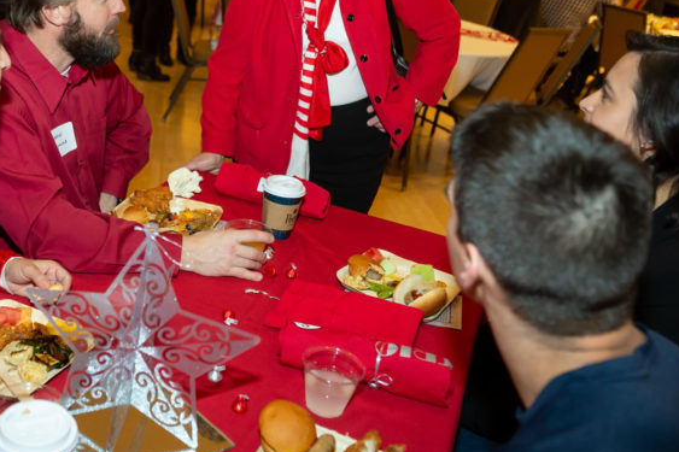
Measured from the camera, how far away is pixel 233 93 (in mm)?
2209

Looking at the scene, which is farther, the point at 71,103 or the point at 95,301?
the point at 71,103

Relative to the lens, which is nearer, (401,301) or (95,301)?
(95,301)

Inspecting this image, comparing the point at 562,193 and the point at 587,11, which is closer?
the point at 562,193

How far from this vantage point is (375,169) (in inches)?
95.3

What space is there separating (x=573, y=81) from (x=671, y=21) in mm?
1115

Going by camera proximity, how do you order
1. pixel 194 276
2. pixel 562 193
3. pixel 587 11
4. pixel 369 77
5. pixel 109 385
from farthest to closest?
1. pixel 587 11
2. pixel 369 77
3. pixel 194 276
4. pixel 109 385
5. pixel 562 193

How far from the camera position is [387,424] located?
123 centimetres

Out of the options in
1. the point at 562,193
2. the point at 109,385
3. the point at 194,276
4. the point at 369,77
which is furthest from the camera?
the point at 369,77

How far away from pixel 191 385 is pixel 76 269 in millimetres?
566

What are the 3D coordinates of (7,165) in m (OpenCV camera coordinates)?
(-0.76, -0.14, 1.51)

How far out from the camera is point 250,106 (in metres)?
2.21

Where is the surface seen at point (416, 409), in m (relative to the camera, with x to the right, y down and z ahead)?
(0.13, 0.31, 1.28)

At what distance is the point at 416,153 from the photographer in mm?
5497

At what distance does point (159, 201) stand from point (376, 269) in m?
0.56

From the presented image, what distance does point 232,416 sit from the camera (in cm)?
116

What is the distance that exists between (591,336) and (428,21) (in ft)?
5.28

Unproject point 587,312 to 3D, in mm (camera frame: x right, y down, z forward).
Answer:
(284, 98, 887)

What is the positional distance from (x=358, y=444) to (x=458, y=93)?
399 cm

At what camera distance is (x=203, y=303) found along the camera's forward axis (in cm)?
144

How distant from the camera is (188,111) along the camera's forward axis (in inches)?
207

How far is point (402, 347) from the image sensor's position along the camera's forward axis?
130cm

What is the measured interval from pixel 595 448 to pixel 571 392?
8 centimetres
